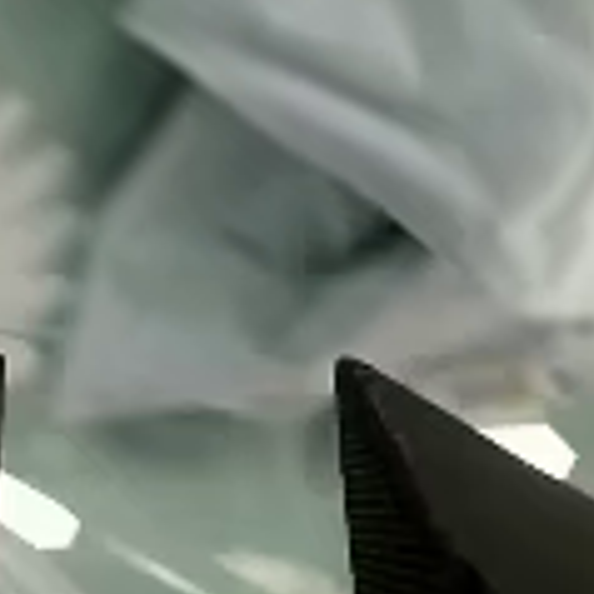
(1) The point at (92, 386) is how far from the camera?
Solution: ~31.9 centimeters
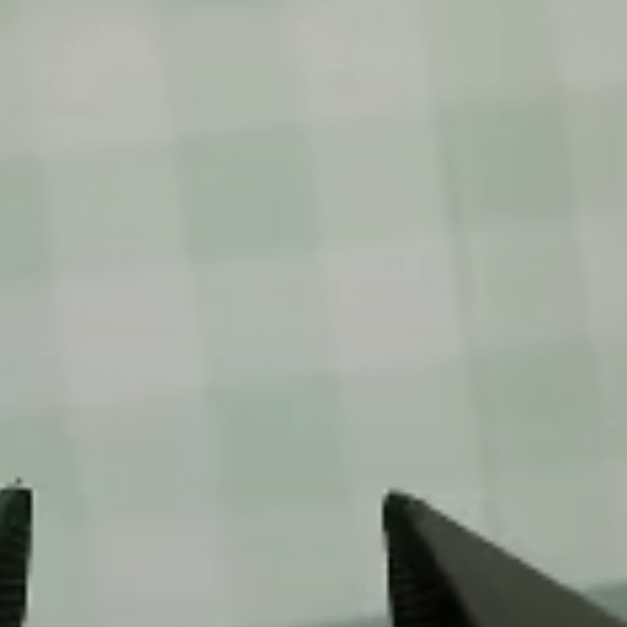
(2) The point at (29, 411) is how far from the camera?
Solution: ~36.1 centimeters
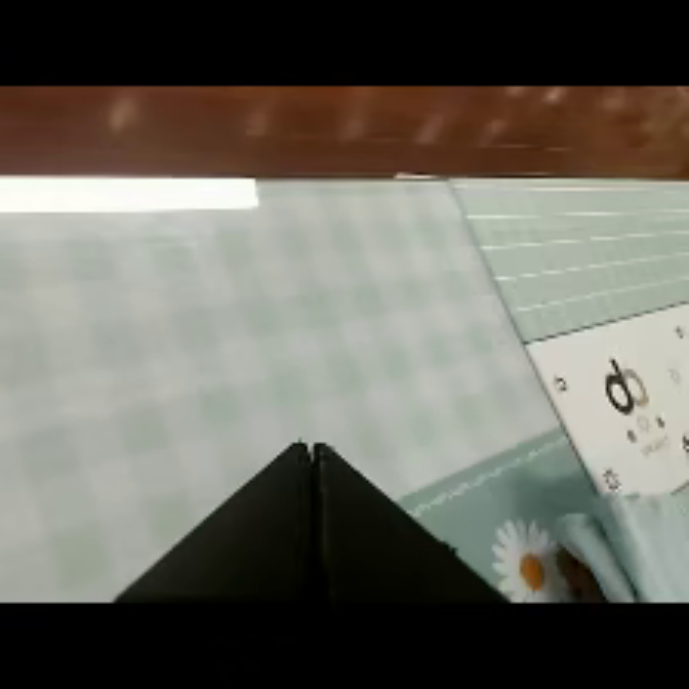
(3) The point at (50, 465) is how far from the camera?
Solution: ~52.9 centimeters
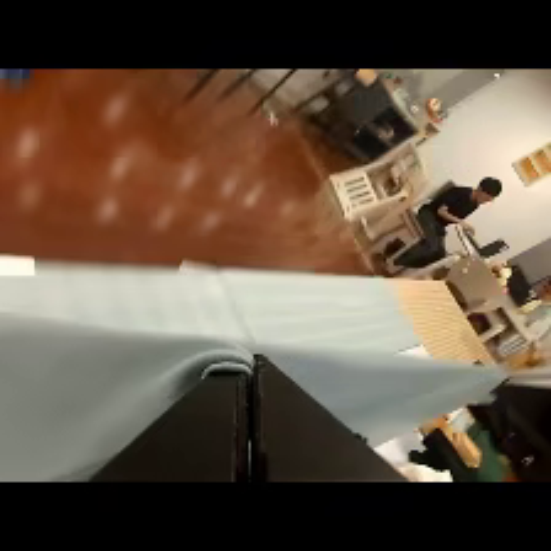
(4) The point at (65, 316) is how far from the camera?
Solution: ~69.5 centimeters
